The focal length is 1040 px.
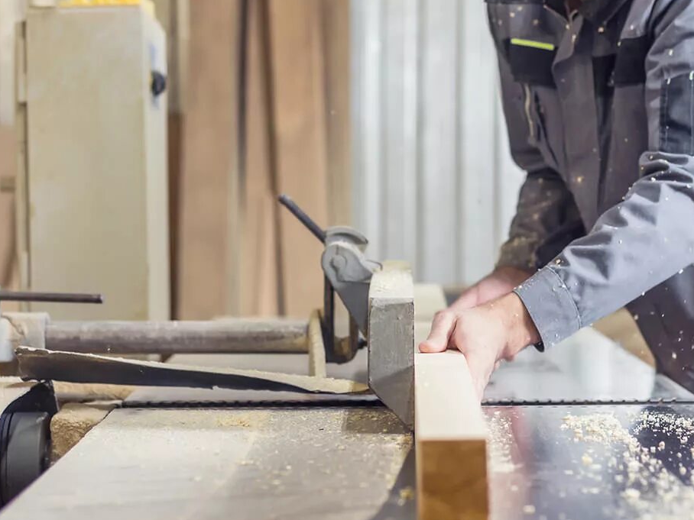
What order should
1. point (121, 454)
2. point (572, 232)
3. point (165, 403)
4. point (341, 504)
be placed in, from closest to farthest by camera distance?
point (341, 504) < point (121, 454) < point (165, 403) < point (572, 232)

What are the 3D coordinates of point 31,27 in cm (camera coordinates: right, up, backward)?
(-67, 50, -224)

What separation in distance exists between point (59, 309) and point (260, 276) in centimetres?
128

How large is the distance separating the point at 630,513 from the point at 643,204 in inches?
19.9

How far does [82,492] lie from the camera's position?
101 cm

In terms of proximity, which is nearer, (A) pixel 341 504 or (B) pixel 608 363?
(A) pixel 341 504

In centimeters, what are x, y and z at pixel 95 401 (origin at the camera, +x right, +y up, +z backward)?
(-36, -20, -153)

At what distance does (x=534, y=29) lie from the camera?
1738mm

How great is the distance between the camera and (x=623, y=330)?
3156 mm

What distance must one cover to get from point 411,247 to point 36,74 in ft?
5.87

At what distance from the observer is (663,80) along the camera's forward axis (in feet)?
4.62

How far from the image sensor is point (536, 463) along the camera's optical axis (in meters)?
1.10

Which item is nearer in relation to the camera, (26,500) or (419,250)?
(26,500)

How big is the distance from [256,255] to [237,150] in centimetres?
35

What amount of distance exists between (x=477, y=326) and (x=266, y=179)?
230 centimetres

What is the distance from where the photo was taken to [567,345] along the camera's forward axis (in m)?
2.27

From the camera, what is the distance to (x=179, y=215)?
133 inches

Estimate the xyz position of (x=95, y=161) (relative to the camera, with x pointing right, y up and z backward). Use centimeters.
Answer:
(-53, 21, -225)

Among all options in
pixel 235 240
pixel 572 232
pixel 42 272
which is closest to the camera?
pixel 572 232

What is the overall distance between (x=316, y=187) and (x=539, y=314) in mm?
2134

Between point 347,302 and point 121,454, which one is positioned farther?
point 347,302

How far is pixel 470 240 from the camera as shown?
12.3 ft

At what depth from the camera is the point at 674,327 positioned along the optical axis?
65.0 inches
